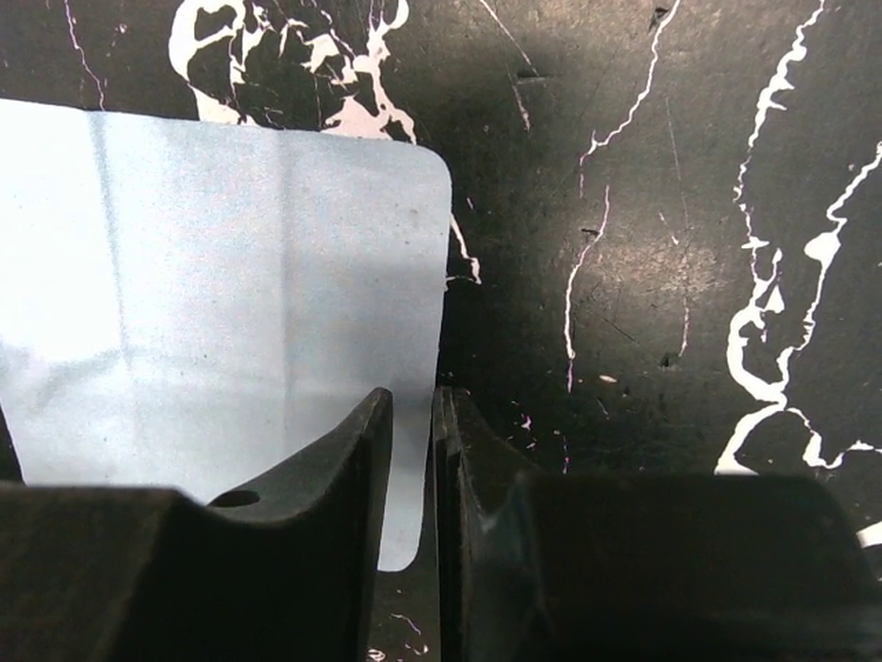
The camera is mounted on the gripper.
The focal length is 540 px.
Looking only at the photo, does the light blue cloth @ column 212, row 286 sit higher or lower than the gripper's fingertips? In the photo, the light blue cloth @ column 212, row 286 appears higher than the gripper's fingertips.
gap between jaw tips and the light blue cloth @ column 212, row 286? The fingertips are 2.4 inches from the light blue cloth @ column 212, row 286.
